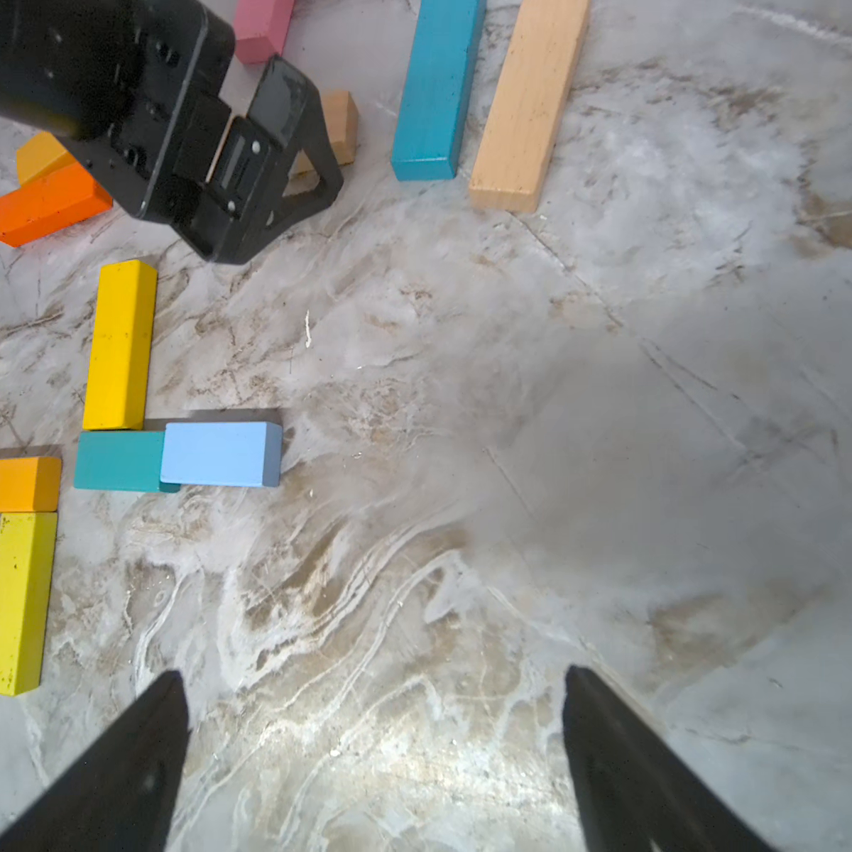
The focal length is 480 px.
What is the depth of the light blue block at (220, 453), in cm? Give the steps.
True span: about 2.8 cm
Edges: (220, 484), (222, 422)
Span in the image = sqrt((222 - 220)^2 + (484 - 422)^2) = 62 px
Distance from the camera = focal length * true span / span in the image = 480 * 2.8 / 62 = 21.7 cm
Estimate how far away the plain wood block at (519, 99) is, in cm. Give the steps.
True span: about 3.0 cm
Edges: (496, 93), (562, 111)
Span in the image = sqrt((562 - 496)^2 + (111 - 93)^2) = 68 px
Distance from the camera = focal length * true span / span in the image = 480 * 3.0 / 68 = 21.2 cm
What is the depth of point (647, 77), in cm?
20.5
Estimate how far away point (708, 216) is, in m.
0.188
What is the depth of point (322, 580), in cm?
21.7
